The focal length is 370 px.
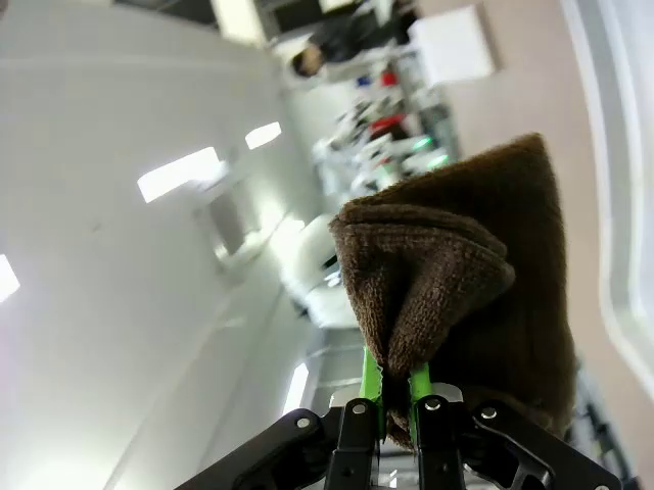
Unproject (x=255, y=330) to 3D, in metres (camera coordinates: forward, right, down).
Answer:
(3.193, -0.575, 0.650)

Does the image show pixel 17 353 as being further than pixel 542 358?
Yes

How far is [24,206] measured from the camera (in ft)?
4.338

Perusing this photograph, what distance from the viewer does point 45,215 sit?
4.738 feet

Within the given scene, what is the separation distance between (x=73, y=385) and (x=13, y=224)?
31.17 inches

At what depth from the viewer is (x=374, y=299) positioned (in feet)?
0.395

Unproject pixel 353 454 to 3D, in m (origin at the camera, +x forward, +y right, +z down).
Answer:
(0.085, 0.008, 0.050)

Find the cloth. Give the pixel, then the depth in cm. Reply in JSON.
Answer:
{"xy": [460, 277], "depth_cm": 10.7}

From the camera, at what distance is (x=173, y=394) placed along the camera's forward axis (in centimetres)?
204.5

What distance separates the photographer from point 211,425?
7.473 feet

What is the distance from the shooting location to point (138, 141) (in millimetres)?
2199

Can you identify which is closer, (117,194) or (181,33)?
(117,194)

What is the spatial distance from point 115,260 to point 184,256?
0.647 m

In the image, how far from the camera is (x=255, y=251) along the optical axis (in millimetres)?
3547

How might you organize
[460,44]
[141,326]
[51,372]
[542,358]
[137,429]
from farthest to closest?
[141,326]
[137,429]
[51,372]
[460,44]
[542,358]

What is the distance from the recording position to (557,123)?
320mm

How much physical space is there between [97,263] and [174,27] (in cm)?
241.9

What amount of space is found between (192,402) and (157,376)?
34.9 centimetres
